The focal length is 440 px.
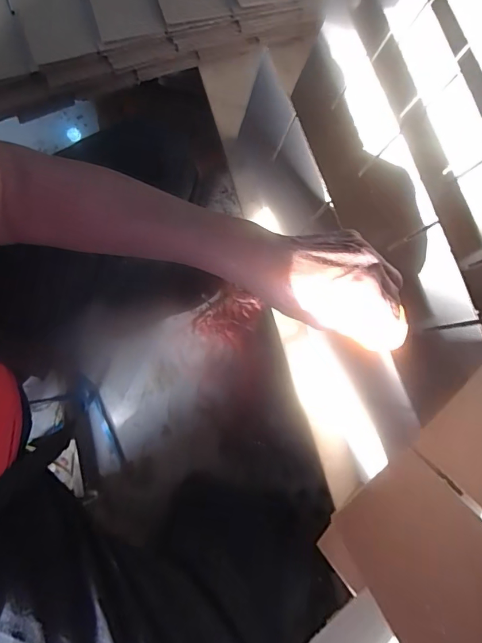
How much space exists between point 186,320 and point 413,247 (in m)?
0.55

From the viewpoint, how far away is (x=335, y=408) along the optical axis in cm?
57.5

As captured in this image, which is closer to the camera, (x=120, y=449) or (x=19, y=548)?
(x=19, y=548)

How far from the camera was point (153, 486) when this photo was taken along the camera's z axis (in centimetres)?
85.6

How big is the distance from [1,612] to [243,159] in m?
0.48

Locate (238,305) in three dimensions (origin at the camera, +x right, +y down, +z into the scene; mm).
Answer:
(-10, -46, 870)

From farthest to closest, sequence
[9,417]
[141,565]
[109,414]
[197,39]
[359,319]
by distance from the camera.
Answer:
[109,414], [197,39], [141,565], [9,417], [359,319]

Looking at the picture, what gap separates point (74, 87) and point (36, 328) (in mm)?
375

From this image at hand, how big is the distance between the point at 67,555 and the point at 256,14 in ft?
1.98

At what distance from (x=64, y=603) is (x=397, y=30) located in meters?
0.62

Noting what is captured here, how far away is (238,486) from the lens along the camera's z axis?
0.86 meters

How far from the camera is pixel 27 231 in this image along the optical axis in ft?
1.03

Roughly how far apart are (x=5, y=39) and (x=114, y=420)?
629 mm

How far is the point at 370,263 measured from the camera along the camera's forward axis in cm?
29.9

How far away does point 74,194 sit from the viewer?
30.4 cm

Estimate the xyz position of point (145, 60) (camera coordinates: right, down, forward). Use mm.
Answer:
(-120, -329, 483)

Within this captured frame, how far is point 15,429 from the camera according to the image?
0.37 metres

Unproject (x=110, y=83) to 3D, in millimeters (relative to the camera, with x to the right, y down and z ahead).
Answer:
(-169, -308, 498)

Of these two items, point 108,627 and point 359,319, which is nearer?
point 359,319

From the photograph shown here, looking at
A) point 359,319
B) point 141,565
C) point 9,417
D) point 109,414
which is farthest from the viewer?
point 109,414

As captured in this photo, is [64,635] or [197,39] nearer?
[64,635]

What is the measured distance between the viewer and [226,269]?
32.5 centimetres

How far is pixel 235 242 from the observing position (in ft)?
1.06
